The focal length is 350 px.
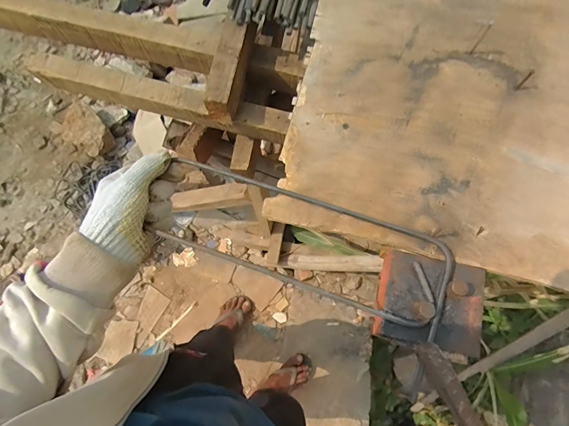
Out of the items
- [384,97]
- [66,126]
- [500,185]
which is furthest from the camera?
[66,126]

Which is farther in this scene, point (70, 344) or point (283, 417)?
point (283, 417)

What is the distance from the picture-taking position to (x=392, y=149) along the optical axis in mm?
414

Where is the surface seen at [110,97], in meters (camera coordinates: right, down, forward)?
(-0.273, -0.182, 0.567)

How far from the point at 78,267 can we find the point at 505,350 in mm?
1167

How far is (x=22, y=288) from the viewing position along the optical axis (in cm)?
33.3

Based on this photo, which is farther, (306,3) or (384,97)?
(306,3)

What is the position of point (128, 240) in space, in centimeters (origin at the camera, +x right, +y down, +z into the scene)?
(-15.9, 2.8, 36.7)

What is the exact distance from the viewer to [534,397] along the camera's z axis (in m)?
1.25

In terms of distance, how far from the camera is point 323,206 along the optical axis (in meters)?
0.39

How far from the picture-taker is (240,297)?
1349mm

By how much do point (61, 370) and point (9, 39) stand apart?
2106 mm

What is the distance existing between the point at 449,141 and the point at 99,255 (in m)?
0.40

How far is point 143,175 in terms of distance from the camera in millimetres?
392

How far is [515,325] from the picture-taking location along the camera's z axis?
1250mm

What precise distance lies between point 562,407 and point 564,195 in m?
1.21

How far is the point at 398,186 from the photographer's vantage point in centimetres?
40.1

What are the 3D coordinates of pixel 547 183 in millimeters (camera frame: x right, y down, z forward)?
(299, -33, 385)

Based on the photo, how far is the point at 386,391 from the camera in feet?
5.26

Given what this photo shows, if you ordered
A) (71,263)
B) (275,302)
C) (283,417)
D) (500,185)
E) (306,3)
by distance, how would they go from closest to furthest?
(71,263) < (500,185) < (306,3) < (283,417) < (275,302)

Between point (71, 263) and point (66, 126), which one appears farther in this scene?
point (66, 126)

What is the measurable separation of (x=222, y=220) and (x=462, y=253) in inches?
45.56

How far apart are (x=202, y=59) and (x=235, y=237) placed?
2.938ft
